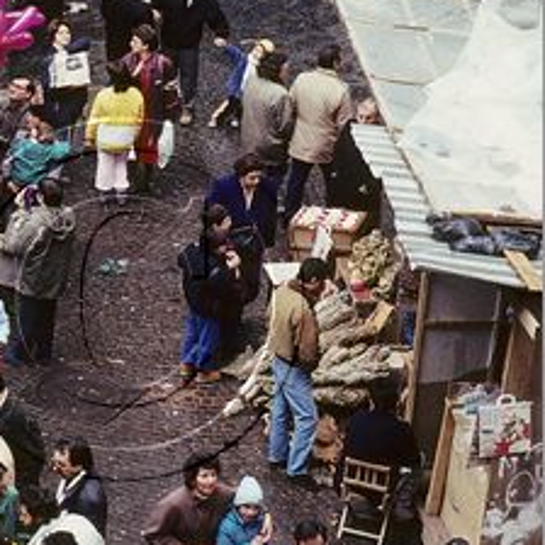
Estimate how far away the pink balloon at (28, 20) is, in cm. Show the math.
Edges: (13, 19), (46, 19)
True size ≈ 23.1 cm
Size in pixels = 46 - 13 = 33 px
Focal length ≈ 2790 px
Distance = focal length * true size / size in pixels = 2790 * 23.1 / 33 = 1953.0 cm
